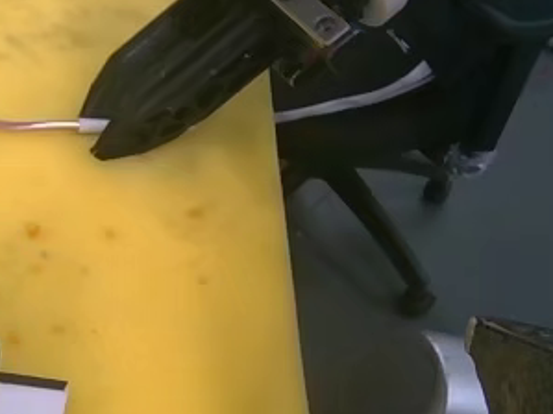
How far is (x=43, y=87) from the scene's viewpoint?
0.954ft

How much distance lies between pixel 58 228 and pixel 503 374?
170 millimetres

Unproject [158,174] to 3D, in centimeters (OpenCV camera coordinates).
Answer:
(-4.3, -1.2, 26.5)

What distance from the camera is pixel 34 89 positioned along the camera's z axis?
288 millimetres

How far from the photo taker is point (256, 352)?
0.215 m

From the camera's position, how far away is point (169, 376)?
0.201 meters

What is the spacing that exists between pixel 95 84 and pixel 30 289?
94 millimetres

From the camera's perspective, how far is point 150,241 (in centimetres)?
23.9

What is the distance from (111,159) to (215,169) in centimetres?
3.8

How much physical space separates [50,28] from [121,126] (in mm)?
96

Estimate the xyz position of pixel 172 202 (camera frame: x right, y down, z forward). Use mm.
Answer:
(-36, -2, 255)

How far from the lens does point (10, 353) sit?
0.633ft

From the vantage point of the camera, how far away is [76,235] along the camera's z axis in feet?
0.766

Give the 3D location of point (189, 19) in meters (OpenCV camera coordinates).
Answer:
(-0.031, -0.067, 0.267)

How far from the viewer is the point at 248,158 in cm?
28.3

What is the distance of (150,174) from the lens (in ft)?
0.866

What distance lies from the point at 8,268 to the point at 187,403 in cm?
7.1
